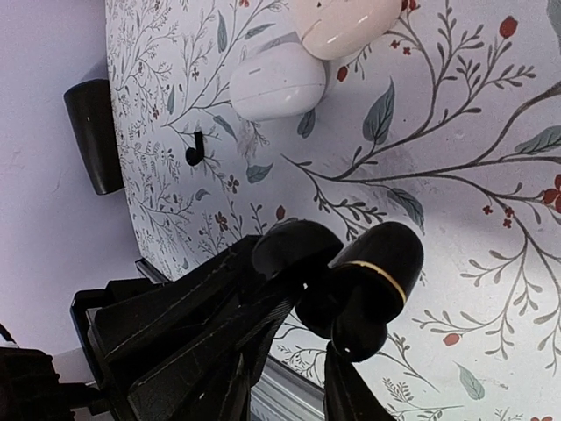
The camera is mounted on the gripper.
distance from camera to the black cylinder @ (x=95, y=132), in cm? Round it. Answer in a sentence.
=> The distance between the lens and the black cylinder @ (x=95, y=132) is 45 cm.
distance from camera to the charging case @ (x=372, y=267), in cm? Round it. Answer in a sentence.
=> The distance between the lens and the charging case @ (x=372, y=267) is 7 cm.
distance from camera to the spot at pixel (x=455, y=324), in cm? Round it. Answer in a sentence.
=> The distance between the lens and the spot at pixel (x=455, y=324) is 13 cm.
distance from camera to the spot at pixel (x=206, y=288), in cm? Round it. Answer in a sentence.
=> The distance between the lens and the spot at pixel (x=206, y=288) is 10 cm.
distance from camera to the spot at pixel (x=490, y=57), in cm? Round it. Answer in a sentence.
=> The distance between the lens and the spot at pixel (x=490, y=57) is 9 cm.
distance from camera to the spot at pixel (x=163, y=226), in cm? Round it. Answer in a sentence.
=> The distance between the lens and the spot at pixel (x=163, y=226) is 39 cm.
